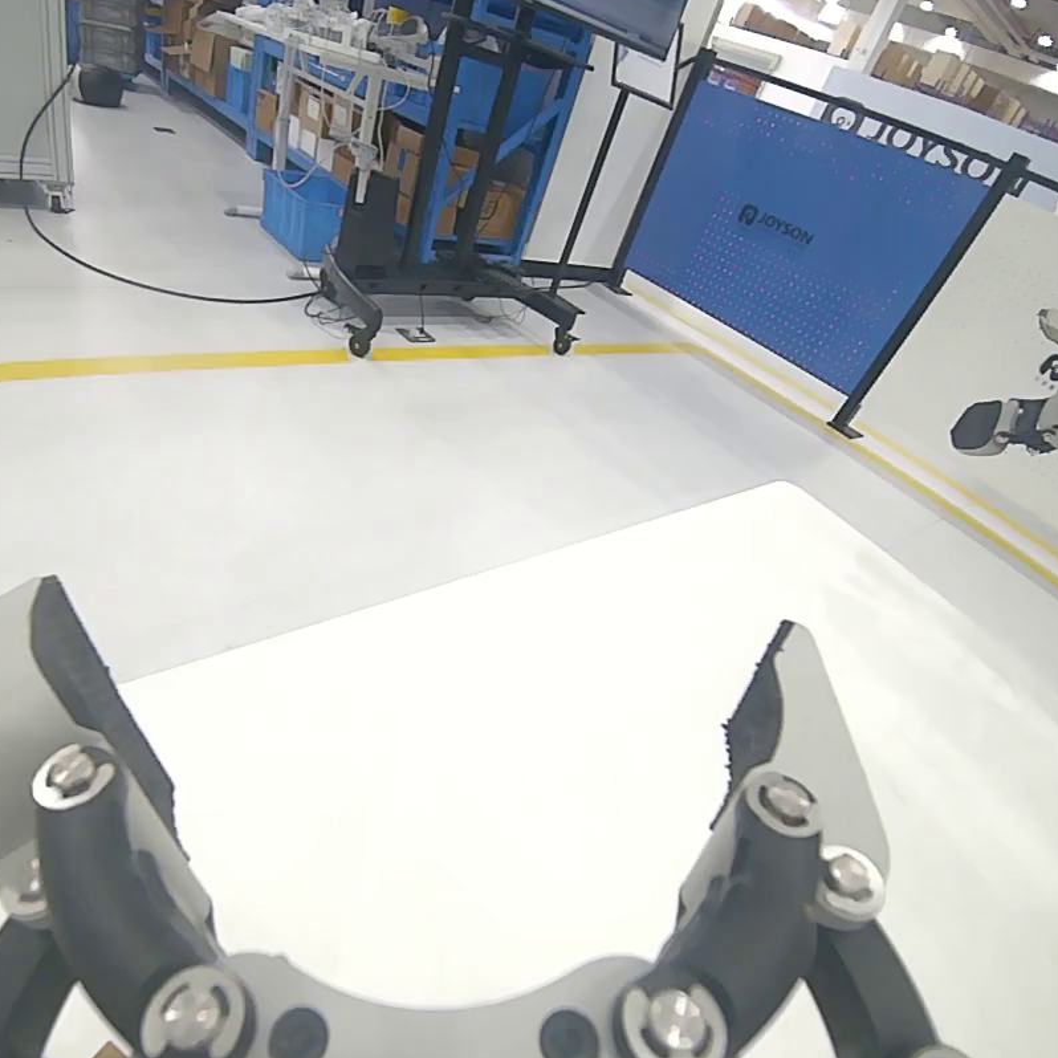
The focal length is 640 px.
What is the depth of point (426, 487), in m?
1.662
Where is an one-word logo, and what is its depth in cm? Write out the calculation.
Pixel: (752, 216)
Opposite edges: (739, 210), (811, 243)
Size in pixels = √((811 − 739)² + (243 − 210)²) = 79 px
True size ≈ 38.6 cm
Distance = focal length × true size ÷ size in pixels = 640 × 38.6 ÷ 79 = 312.7 cm
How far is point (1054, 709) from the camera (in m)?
0.586
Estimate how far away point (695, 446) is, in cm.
233.3
